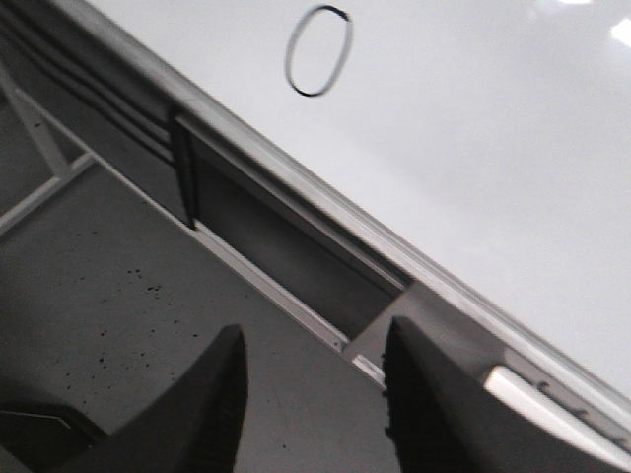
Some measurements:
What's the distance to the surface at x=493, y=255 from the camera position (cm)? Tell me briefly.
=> About 31.3 centimetres.
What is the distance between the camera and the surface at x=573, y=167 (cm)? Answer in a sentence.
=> That's 27.1 centimetres.
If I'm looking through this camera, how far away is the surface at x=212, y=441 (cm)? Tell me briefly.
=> Around 7.8 centimetres.
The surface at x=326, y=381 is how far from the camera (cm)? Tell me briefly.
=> Roughly 110.0 centimetres.
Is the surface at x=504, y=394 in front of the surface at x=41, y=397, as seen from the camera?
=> Yes
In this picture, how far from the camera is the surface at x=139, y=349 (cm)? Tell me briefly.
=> Roughly 107.6 centimetres.
